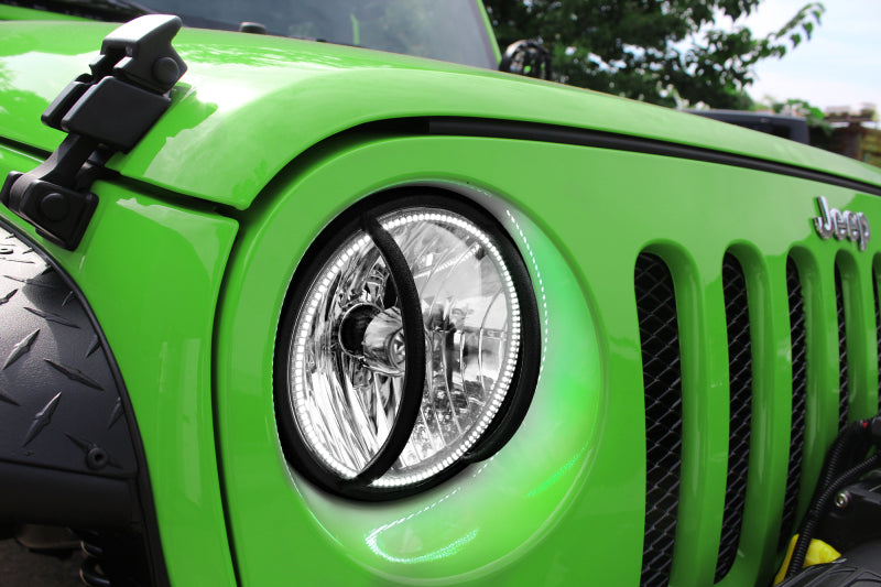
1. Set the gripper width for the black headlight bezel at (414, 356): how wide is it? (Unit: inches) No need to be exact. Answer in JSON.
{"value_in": 8}
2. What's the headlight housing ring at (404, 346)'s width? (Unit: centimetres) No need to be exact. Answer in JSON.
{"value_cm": 20}
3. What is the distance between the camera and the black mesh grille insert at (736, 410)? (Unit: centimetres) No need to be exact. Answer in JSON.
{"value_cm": 85}
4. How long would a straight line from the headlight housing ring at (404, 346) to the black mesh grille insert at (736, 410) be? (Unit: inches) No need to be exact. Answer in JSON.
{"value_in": 13}
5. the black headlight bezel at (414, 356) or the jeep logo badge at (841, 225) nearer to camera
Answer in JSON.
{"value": "black headlight bezel"}
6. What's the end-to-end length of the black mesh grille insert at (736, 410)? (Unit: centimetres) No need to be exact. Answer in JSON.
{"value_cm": 25}
